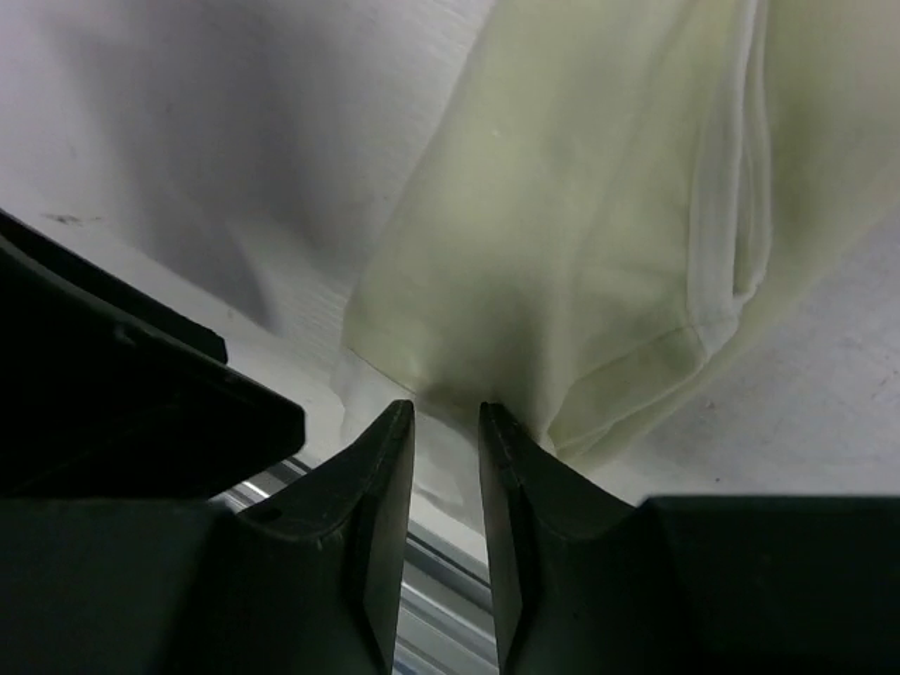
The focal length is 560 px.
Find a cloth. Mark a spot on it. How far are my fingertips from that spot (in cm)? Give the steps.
Where the fingertips would meet: at (436, 405), depth ≈ 14.9 cm
Cloth: at (641, 175), depth ≈ 12.1 cm
Ahead = object depth - fingertip depth = 12.1 - 14.9 = -2.8 cm
Right of the fingertips ≈ 4.6 cm
Down from the fingertips ≈ -5.4 cm
Total distance = √(ahead² + right² + down²) = √((-2.8)² + 4.6² + (-5.4)²) = 7.6 cm
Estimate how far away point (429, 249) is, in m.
0.150
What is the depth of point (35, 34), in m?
0.167
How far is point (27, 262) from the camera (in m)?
0.085
